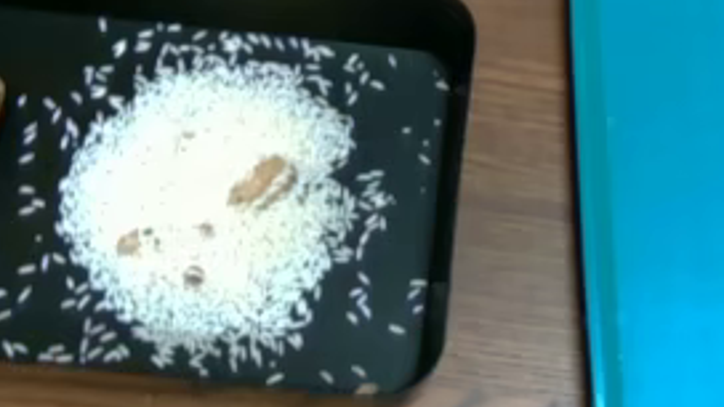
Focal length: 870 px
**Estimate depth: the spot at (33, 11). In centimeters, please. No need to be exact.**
Looks like 44 centimeters.

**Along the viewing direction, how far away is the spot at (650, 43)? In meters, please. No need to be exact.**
0.41 meters.

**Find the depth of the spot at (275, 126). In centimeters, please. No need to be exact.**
Its depth is about 41 centimeters.

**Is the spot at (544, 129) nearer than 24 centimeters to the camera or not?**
no

